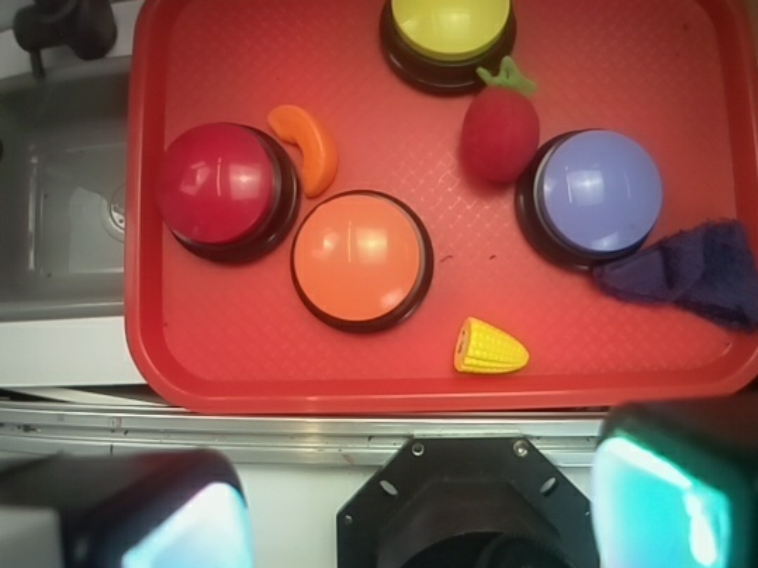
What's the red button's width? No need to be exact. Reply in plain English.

Around 81 mm across.

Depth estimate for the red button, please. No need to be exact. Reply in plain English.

The depth is 259 mm.

